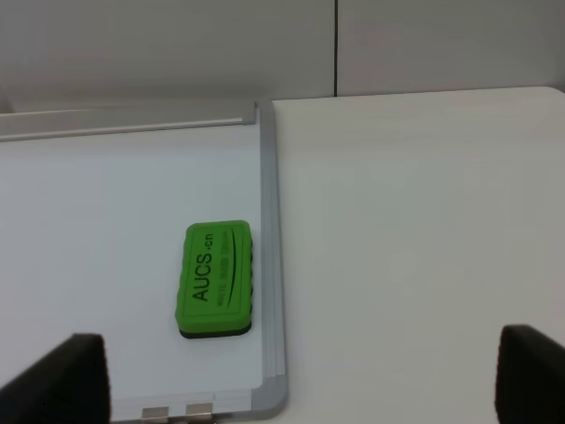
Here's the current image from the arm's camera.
The depth of the spot at (359, 352) is 431 mm.
The depth of the spot at (188, 229) is 507 mm.
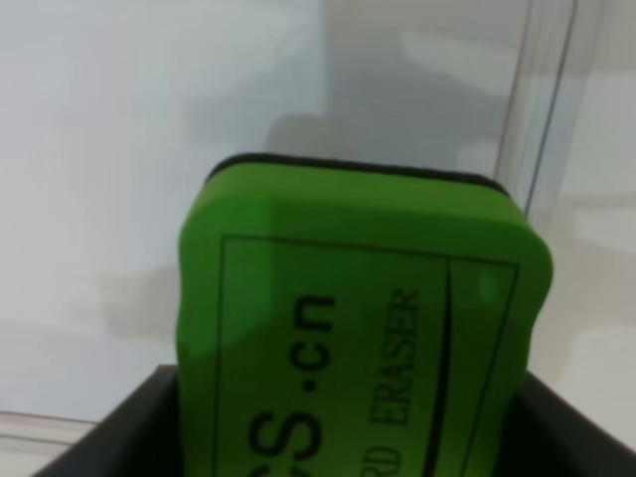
The depth of the spot at (248, 284) is 92 mm.
The depth of the spot at (377, 443) is 102 mm.
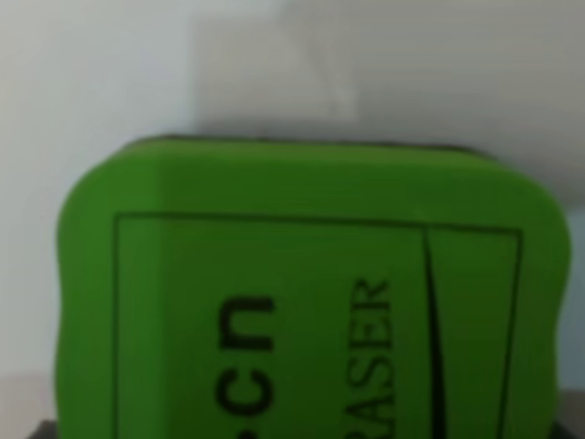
The depth of the spot at (411, 383) is 98 mm.
The depth of the spot at (228, 97) is 115 mm.
